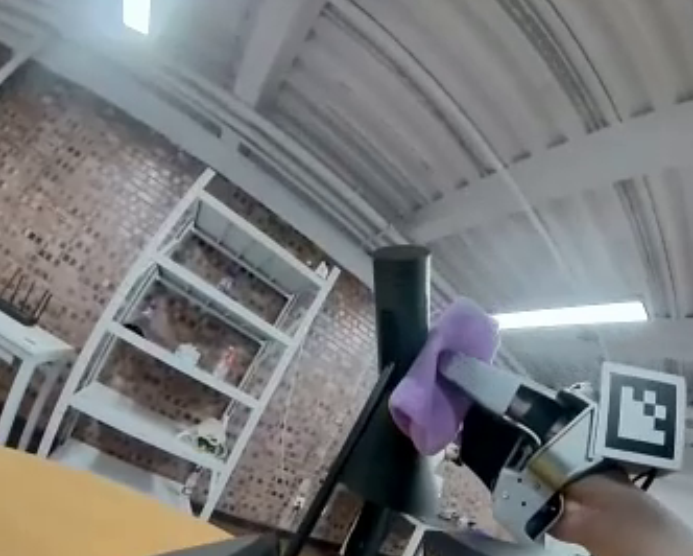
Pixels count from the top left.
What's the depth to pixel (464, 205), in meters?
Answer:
Close to 2.12m.
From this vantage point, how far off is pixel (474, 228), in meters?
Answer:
2.49m, roughly.
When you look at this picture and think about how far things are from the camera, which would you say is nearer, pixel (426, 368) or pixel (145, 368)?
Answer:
It looks like pixel (426, 368) is nearer.
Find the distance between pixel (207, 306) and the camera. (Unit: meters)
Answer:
Pixel (207, 306) sits about 2.11m away.
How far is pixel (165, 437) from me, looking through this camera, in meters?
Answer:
About 1.40m.
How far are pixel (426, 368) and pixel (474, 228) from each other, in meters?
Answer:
Looks like 2.49m.
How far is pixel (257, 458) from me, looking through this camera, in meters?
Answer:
About 2.08m.
